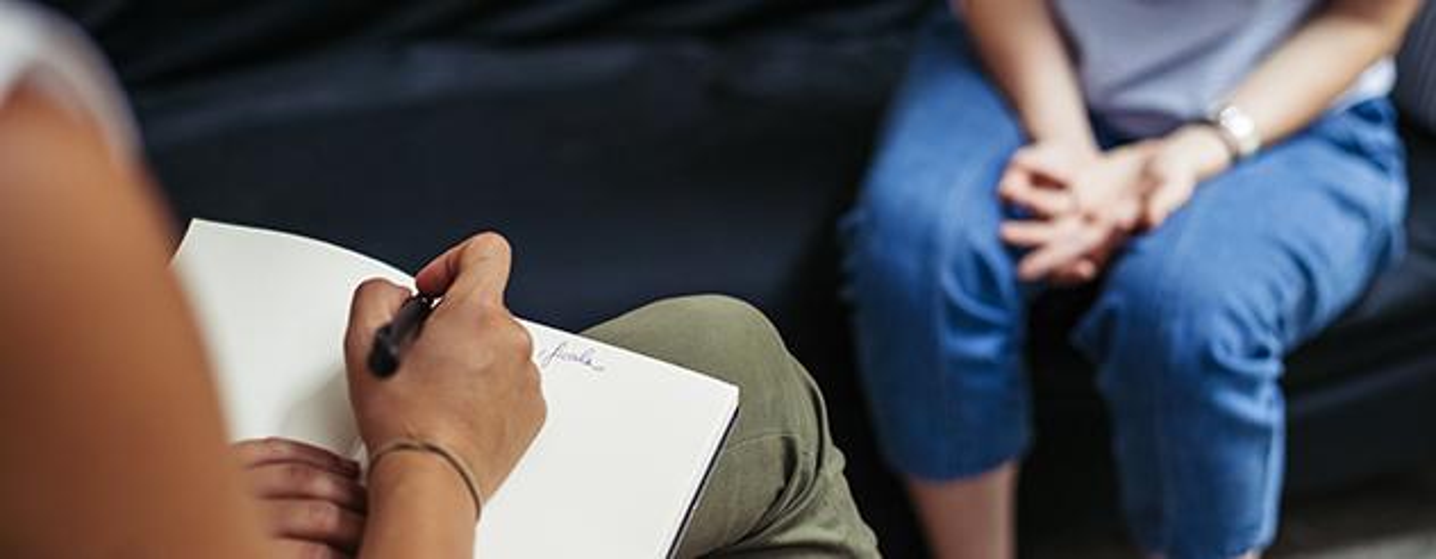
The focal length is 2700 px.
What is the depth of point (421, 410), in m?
1.35
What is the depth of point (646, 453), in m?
1.46
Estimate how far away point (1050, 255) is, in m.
1.95
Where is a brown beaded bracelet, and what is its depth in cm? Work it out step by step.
Pixel: (439, 453)
Endpoints: (385, 444), (482, 496)
Span in pixels = sqrt((482 - 385)^2 + (496 - 444)^2) = 110 px
True span ≈ 5.5 cm
Distance from the camera = focal length * true span / span in pixels = 2700 * 5.5 / 110 = 135.0 cm
